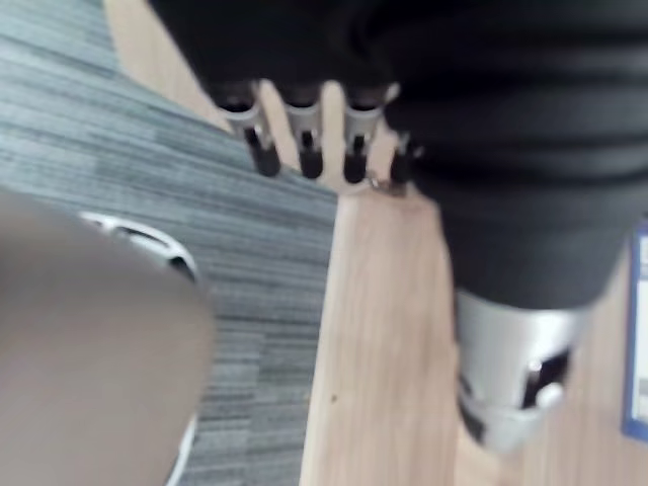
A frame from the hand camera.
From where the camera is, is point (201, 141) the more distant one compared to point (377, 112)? yes
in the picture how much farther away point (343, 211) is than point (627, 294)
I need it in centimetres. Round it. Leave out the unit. 34
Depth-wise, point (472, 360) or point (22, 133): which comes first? point (472, 360)
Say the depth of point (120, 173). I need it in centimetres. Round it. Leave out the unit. 51
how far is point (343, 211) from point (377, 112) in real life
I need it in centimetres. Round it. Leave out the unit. 53
